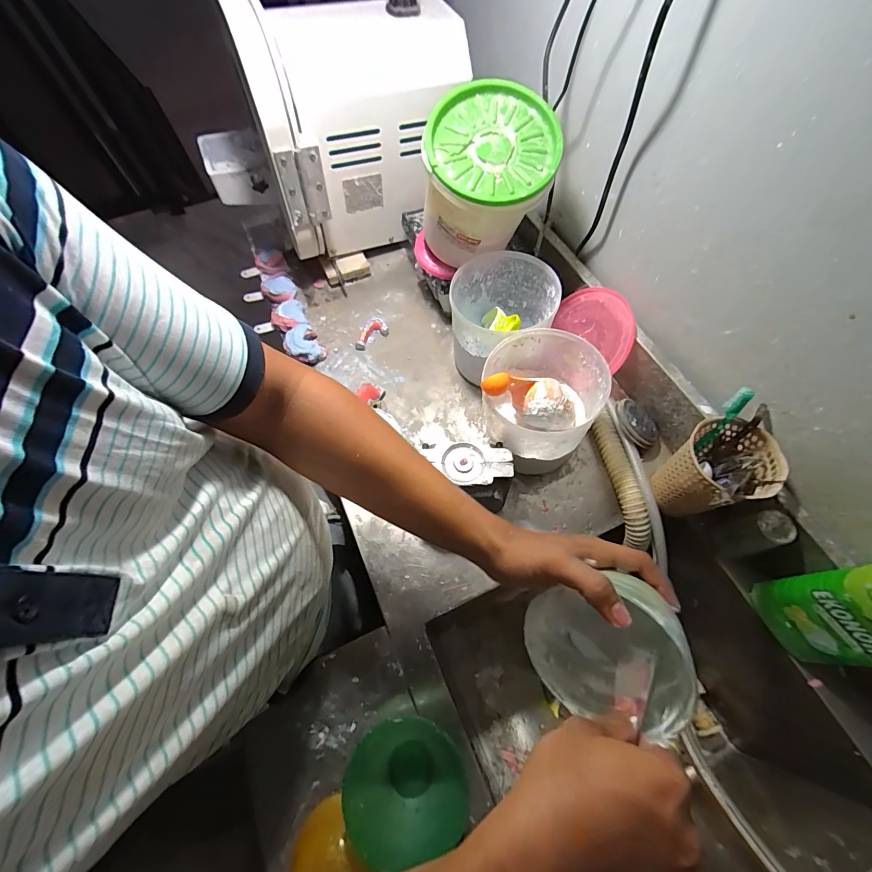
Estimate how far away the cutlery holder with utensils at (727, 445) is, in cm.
50.0
